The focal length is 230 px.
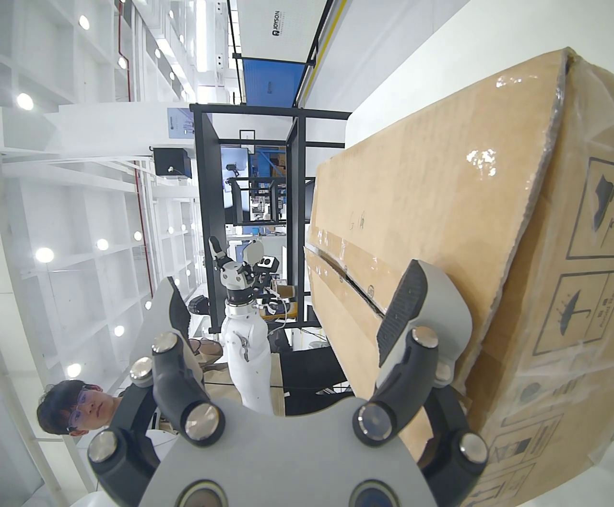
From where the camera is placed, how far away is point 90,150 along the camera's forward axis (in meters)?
2.999

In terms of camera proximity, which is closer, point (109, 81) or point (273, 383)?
point (273, 383)

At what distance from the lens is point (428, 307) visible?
79mm

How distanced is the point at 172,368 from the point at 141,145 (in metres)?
4.066

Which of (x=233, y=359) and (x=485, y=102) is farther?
(x=233, y=359)

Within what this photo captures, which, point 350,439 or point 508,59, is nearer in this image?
point 350,439

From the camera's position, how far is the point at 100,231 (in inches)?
143.50

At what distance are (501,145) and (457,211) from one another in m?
0.027

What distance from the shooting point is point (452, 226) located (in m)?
0.094

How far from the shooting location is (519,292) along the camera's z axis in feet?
0.251

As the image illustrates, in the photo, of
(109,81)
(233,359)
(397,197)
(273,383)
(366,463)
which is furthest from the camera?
(109,81)

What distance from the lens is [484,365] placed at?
90 mm

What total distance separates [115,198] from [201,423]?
5.137 m

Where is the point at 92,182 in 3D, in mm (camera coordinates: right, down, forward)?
(-3252, -1106, 3448)

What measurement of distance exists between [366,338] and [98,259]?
461.3cm

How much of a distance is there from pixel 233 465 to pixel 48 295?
429.7cm

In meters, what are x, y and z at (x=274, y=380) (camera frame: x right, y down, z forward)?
(-0.094, 0.432, 0.790)

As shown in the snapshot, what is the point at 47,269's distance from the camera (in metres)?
2.809

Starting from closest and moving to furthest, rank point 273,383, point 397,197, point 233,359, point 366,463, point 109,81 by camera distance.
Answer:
point 366,463 < point 397,197 < point 233,359 < point 273,383 < point 109,81

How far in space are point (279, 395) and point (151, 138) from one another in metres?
3.748

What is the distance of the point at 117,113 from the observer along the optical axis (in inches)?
117.45

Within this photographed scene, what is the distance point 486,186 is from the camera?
8.1 centimetres

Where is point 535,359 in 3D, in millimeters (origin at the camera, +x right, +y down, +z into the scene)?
(89, 40, 82)
